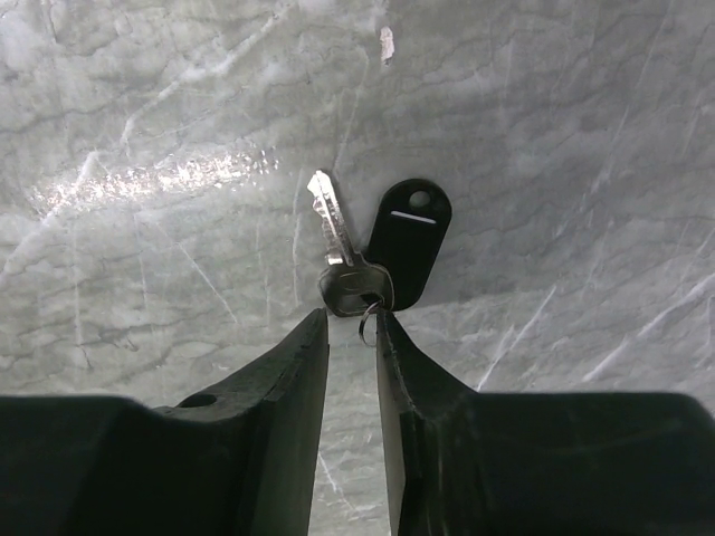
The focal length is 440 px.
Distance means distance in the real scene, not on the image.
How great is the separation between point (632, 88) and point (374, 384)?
13.3 cm

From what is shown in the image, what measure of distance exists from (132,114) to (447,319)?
0.390ft

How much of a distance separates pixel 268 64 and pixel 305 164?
2.8cm

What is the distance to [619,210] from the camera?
14.0 centimetres

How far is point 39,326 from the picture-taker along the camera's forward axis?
0.498 feet

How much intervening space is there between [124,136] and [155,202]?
0.020 metres

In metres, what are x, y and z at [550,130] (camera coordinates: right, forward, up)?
(0.052, 0.124, 0.038)

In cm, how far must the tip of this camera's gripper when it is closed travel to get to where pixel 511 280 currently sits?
5.8

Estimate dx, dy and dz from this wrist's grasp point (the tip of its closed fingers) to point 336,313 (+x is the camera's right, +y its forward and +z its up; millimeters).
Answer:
(-5, 4, 2)

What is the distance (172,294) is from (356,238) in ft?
0.214

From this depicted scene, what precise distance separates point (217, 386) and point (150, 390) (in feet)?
0.354

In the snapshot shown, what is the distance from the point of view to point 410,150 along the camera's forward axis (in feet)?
0.409

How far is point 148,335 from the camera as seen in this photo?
0.516ft

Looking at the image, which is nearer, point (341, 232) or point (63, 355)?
point (341, 232)

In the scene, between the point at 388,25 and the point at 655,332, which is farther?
the point at 655,332

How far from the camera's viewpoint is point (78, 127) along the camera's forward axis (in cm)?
11.5

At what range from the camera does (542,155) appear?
128 mm

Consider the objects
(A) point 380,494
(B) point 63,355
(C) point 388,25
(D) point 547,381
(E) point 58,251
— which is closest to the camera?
(C) point 388,25

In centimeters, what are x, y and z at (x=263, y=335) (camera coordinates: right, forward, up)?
(-3.7, 16.0, -2.5)

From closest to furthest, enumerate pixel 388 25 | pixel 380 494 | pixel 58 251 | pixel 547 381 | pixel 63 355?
pixel 388 25, pixel 58 251, pixel 63 355, pixel 547 381, pixel 380 494

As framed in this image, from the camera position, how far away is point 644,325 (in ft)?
0.559

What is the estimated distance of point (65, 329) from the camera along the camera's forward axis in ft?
0.503

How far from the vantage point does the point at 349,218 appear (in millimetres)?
136

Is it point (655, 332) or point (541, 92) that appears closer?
point (541, 92)

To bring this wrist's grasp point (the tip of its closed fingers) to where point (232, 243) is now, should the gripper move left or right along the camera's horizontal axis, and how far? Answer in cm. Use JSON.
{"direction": "left", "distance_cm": 3.6}

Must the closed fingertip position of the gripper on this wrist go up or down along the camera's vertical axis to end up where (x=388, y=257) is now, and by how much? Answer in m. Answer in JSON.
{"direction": "up", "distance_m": 0.021}

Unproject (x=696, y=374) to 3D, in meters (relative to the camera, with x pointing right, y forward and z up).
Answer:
(0.145, 0.190, -0.048)
